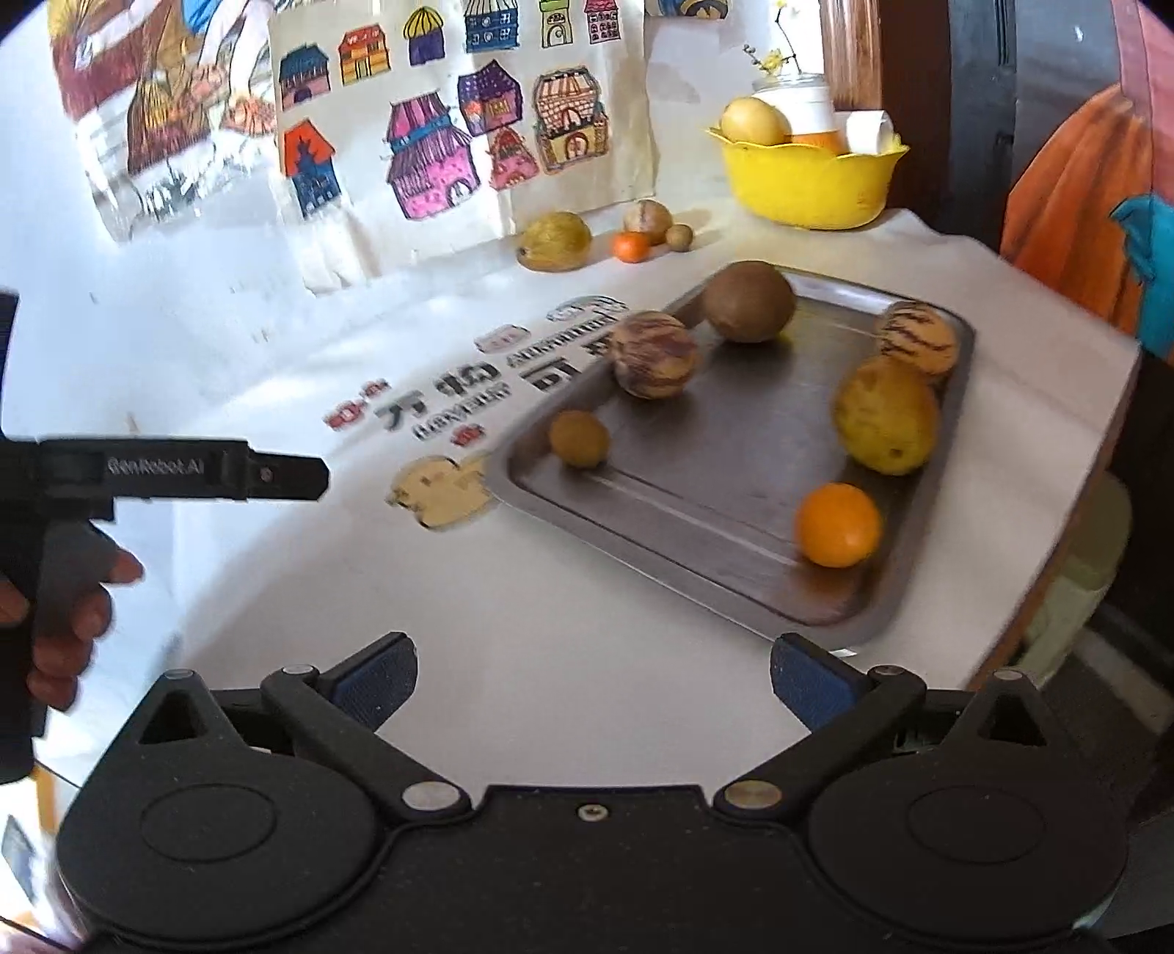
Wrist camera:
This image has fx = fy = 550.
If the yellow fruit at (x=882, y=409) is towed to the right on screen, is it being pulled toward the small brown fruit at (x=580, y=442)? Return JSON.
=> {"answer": "no"}
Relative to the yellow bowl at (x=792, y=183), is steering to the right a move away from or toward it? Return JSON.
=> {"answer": "toward"}
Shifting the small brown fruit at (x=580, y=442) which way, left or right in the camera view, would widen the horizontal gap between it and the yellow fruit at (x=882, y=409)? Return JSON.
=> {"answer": "left"}
